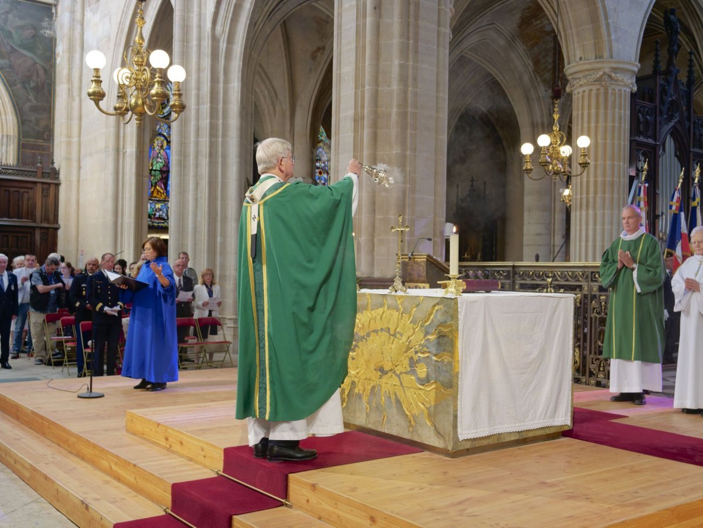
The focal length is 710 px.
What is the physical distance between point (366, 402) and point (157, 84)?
541 cm

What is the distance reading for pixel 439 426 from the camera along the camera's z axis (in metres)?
3.98

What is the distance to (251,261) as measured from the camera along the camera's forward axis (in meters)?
3.90

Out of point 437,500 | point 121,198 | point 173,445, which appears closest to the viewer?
point 437,500

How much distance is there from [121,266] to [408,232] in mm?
4718

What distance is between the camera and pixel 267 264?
3.82 m

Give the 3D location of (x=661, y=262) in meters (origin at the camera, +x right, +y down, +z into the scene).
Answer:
(2.63, -0.01, 6.06)

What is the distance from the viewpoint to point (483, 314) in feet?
13.3

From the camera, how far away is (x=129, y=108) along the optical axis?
29.6 feet

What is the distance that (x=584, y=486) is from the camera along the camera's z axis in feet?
11.2

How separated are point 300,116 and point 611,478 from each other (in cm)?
1902

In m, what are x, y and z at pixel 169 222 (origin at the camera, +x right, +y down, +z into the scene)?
(-3.33, -0.76, 13.05)

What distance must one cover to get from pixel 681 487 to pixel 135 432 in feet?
11.9

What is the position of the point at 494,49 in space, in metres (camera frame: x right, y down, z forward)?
(4.05, -6.06, 20.16)

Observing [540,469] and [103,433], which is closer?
[540,469]

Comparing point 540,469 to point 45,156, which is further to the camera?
point 45,156

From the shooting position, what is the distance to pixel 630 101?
12914mm

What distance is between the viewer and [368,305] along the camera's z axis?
182 inches

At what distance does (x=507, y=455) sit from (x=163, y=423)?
2.31 m

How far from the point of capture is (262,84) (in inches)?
831

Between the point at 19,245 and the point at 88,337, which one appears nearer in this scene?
the point at 88,337

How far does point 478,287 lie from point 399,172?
405cm

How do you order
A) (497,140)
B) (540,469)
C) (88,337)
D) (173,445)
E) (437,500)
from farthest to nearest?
(497,140) > (88,337) > (173,445) > (540,469) > (437,500)
